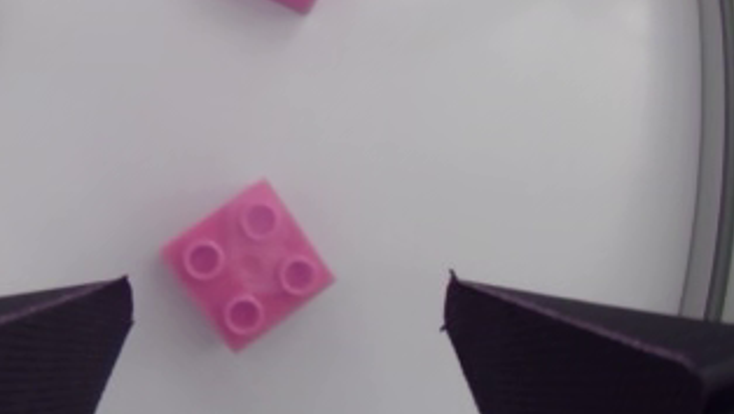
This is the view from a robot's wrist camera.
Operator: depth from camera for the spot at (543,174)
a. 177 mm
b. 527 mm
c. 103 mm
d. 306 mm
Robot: a
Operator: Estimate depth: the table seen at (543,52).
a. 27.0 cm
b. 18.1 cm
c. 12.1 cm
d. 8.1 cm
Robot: b
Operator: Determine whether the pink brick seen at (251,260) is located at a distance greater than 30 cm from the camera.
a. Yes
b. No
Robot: b
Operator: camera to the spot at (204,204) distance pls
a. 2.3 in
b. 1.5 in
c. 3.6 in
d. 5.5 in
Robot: d
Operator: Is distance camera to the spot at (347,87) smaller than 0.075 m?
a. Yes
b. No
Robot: b
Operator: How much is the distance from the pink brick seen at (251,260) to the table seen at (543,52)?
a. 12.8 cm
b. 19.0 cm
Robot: a
